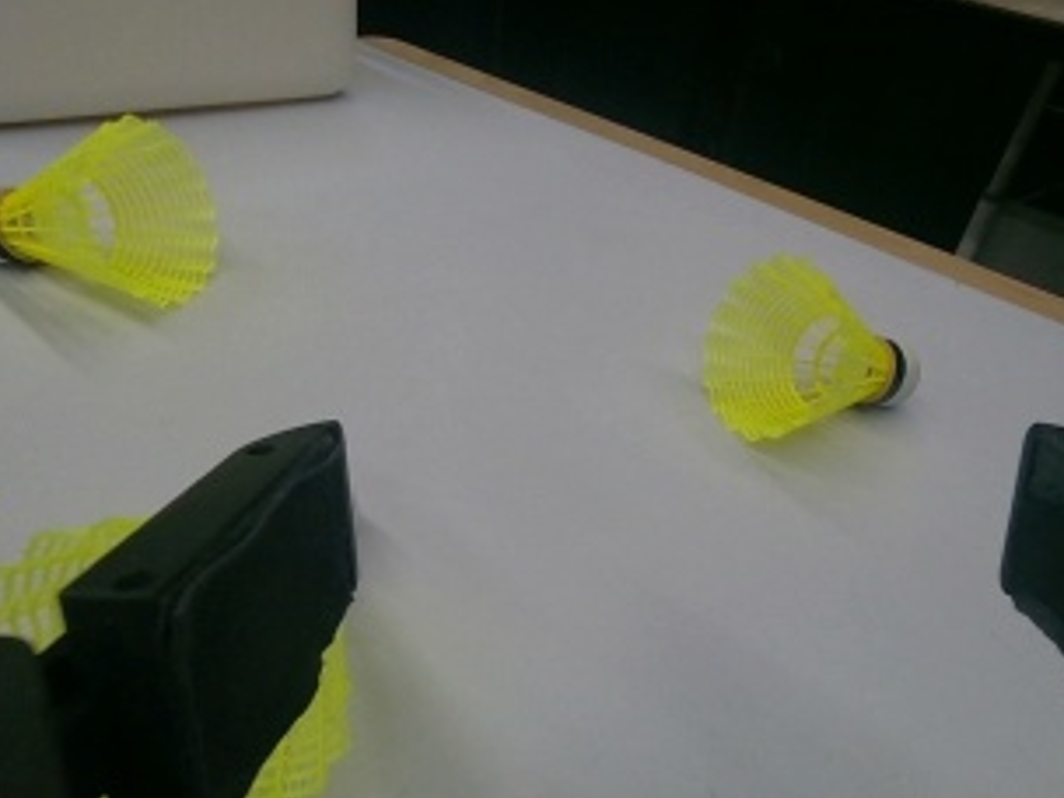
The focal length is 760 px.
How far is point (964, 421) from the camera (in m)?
0.306
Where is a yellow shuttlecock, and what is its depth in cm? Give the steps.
Position in the image: (110, 215)
Edges: (75, 270), (113, 121)
Span in pixels = sqrt((113 - 75)^2 + (270 - 121)^2) = 154 px
Actual span: about 5.4 cm
Distance from the camera = focal length * actual span / span in pixels = 760 * 5.4 / 154 = 26.6 cm
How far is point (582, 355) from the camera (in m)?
0.295
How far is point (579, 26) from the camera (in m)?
1.489
